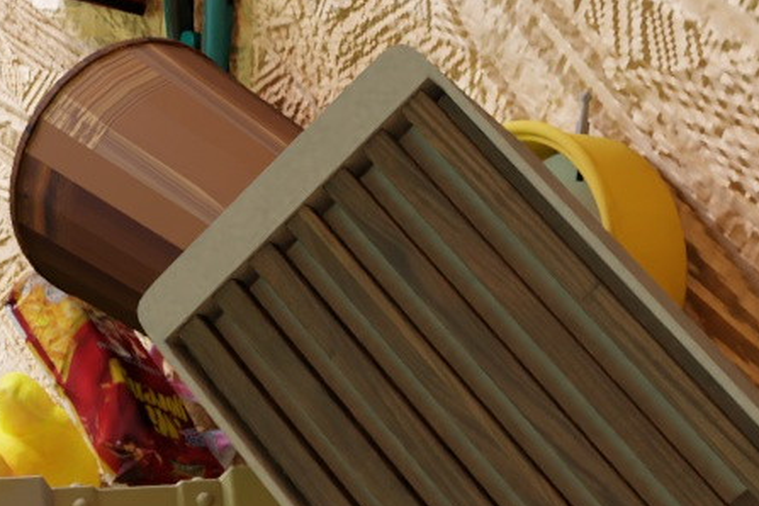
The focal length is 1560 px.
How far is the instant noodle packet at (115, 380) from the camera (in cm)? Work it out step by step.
Edges: (40, 279), (168, 484)
Physical size ≈ 12.2 cm
Size in pixels = √((168 - 40)² + (484 - 279)²) = 242 px
Distance from the camera = focal length × physical size / size in pixels = 1560 × 12.2 / 242 = 78.6 cm
